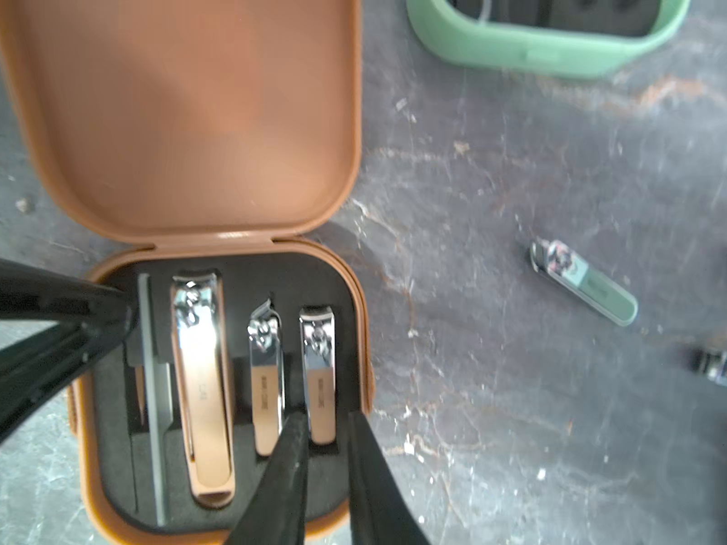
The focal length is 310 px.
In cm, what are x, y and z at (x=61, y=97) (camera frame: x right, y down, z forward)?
(-11.7, -6.3, 10.4)

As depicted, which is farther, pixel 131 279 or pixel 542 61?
pixel 542 61

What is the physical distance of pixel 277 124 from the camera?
120 millimetres

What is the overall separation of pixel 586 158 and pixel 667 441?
13.2 centimetres

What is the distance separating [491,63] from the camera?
13.7cm

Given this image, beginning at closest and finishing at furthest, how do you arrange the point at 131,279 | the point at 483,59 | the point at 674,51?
1. the point at 131,279
2. the point at 483,59
3. the point at 674,51

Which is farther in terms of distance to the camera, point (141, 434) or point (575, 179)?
point (575, 179)

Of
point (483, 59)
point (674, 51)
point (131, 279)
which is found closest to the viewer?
point (131, 279)

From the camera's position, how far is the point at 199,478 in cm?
11.9

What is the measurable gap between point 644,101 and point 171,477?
0.862ft

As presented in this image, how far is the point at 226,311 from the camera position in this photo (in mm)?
118

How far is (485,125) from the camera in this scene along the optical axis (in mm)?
144

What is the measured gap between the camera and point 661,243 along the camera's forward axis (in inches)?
6.28

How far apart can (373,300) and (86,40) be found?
0.15m

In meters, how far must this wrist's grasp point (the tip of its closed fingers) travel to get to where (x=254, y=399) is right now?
0.04

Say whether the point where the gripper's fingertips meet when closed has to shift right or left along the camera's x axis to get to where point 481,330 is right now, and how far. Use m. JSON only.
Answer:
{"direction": "right", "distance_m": 0.063}

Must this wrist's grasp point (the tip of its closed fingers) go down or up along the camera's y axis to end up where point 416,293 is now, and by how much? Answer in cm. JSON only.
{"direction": "up", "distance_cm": 4.0}

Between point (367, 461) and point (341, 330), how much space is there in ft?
0.19

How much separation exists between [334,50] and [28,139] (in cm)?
12.2

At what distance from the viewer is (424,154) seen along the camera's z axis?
5.46 inches

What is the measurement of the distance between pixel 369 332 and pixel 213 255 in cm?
7.2

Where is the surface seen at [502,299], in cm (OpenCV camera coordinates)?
(6.2, 1.1, 14.8)

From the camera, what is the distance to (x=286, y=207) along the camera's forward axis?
124mm

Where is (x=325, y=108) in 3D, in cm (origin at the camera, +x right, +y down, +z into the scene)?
(-1.6, -6.3, 12.4)

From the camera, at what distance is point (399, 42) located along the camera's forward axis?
134 millimetres

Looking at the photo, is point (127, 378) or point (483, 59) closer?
point (127, 378)

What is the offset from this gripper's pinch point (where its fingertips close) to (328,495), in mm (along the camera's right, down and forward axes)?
(-5, 37, 32)
